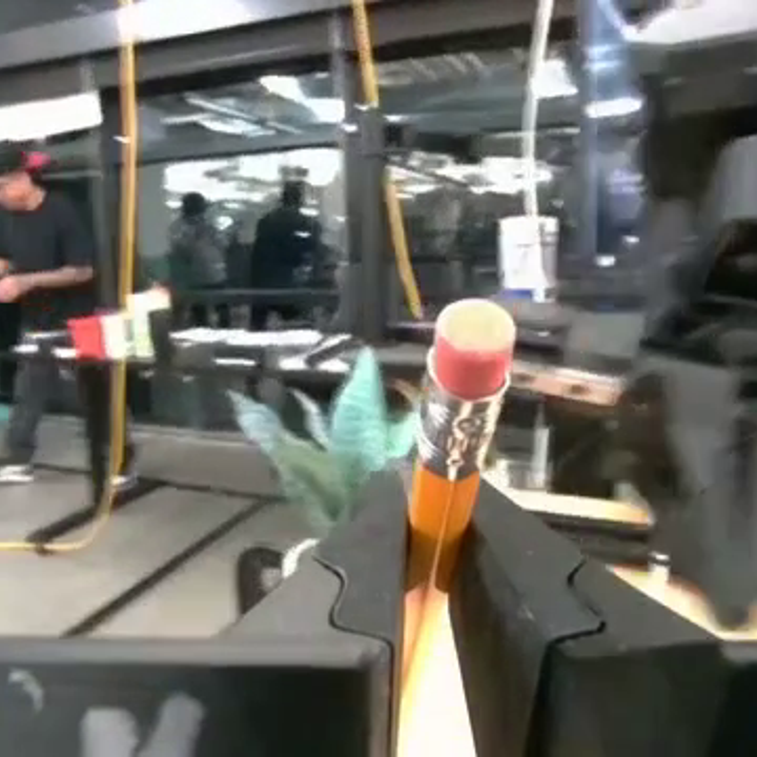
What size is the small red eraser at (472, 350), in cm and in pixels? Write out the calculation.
True span ≈ 1.0 cm
Opposite edges: (466, 398), (480, 300)
Span in the image = √((480 − 466)² + (398 − 300)²) = 99 px
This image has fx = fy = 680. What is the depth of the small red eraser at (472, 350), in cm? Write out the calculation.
Distance from the camera = focal length × true span / span in the image = 680 × 1.0 / 99 = 6.9 cm
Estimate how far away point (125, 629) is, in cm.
211.3
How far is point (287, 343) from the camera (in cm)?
237.6
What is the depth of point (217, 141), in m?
3.577
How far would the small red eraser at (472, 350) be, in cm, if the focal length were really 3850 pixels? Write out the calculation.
Distance from the camera = focal length × true span / span in the image = 3850 × 1.0 / 99 = 38.9 cm
